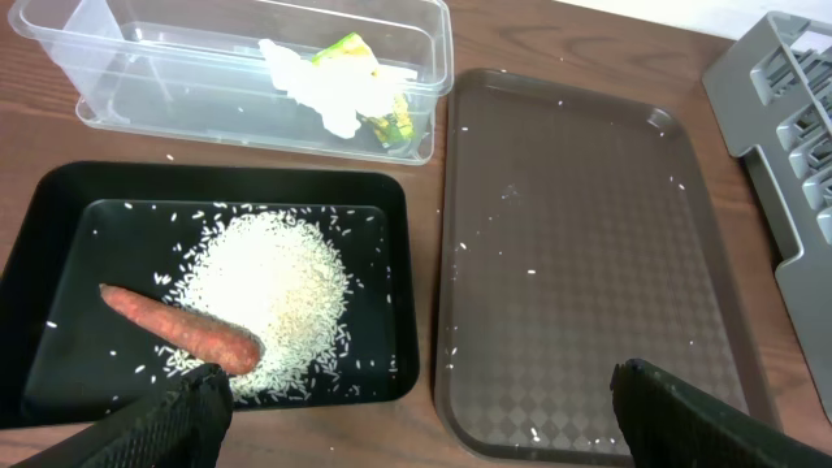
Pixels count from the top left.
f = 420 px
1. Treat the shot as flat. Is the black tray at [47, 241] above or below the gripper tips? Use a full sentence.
The black tray at [47, 241] appears above the gripper tips in the shot.
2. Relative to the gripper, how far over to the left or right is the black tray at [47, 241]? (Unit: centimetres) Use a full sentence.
To line the gripper up with the black tray at [47, 241], it needs to move 27.5 centimetres left.
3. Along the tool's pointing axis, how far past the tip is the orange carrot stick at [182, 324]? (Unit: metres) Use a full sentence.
Along where the gripper points, the separation between its tips and the orange carrot stick at [182, 324] is 0.164 metres.
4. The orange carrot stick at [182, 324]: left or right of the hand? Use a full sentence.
The orange carrot stick at [182, 324] lies to the gripper's left.
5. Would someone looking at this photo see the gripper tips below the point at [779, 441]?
No.
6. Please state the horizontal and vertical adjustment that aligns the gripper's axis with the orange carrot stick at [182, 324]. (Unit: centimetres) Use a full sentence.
The alignment correction needed for the orange carrot stick at [182, 324] in the gripper's frame is 16.5 centimetres left and 11.3 centimetres down.
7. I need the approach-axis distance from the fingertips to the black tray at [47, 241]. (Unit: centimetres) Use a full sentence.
Looking down the gripper's axis, the fingertips are behind the black tray at [47, 241] by 20.3 centimetres.
